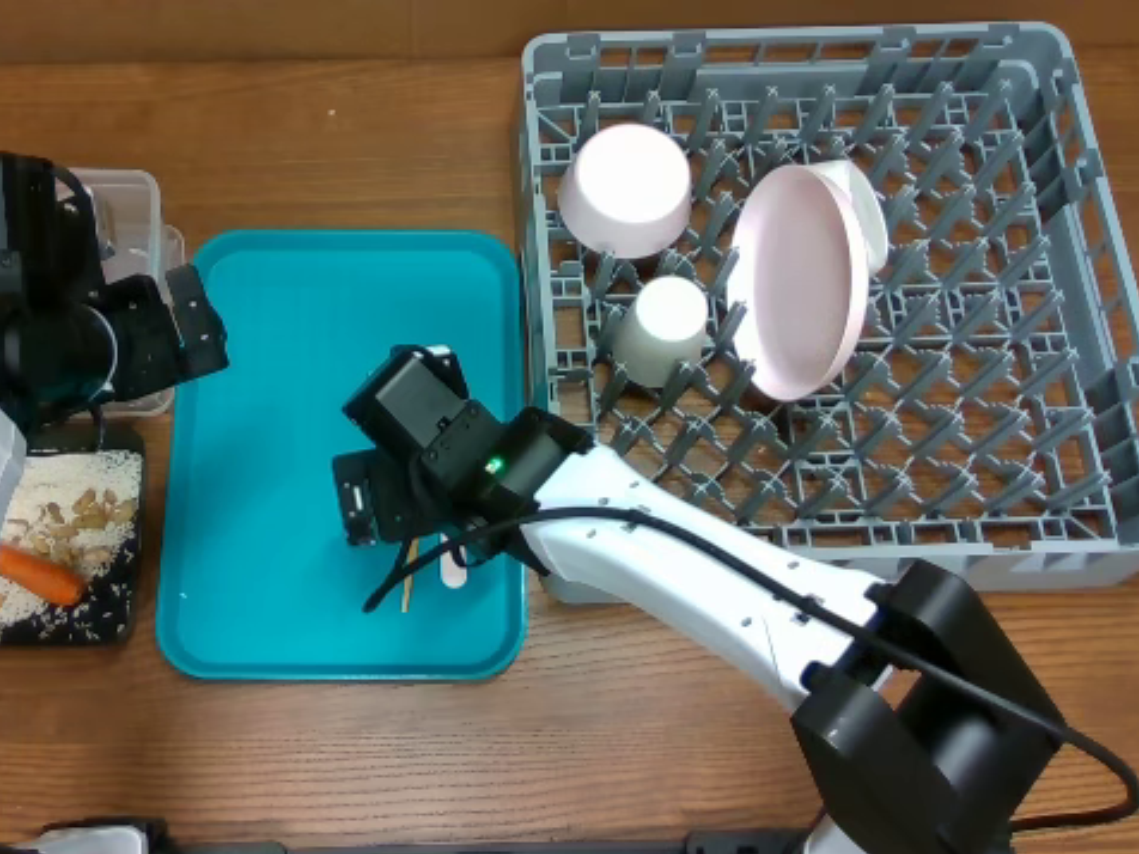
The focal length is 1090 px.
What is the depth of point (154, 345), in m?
0.644
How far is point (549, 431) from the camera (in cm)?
59.3
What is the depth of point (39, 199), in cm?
55.4
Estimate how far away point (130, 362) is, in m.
0.648
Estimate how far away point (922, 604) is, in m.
0.442
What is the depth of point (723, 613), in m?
0.483
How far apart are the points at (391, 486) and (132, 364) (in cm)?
19.9
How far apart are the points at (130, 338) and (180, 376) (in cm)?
3.7
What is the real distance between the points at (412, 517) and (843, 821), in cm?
35.2
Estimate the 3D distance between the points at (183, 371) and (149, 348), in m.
0.024
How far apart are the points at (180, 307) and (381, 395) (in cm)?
13.8
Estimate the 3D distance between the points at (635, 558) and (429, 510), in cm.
21.8
